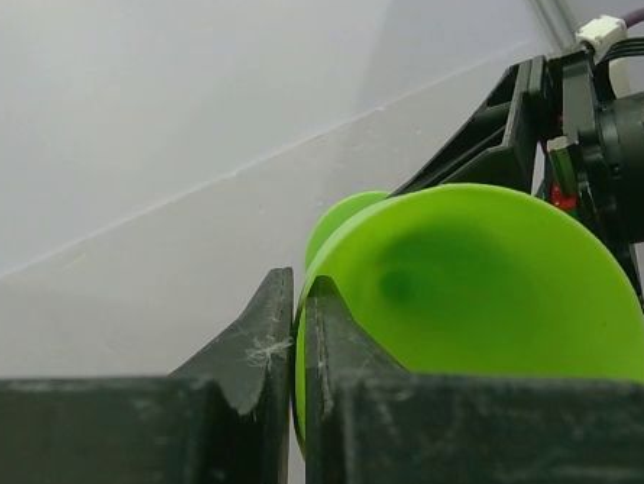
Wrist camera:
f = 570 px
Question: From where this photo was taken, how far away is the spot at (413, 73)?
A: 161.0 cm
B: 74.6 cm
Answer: B

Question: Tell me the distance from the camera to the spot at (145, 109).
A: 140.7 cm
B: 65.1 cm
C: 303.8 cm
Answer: B

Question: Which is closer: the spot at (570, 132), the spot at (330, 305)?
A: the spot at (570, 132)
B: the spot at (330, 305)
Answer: B

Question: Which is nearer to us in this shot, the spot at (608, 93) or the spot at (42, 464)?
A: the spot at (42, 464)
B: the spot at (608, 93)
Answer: A

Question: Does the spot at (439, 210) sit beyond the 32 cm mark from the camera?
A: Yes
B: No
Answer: B

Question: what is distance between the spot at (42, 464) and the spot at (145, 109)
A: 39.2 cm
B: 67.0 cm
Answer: B

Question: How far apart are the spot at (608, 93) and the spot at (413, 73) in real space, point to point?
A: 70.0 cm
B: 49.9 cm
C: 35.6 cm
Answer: B

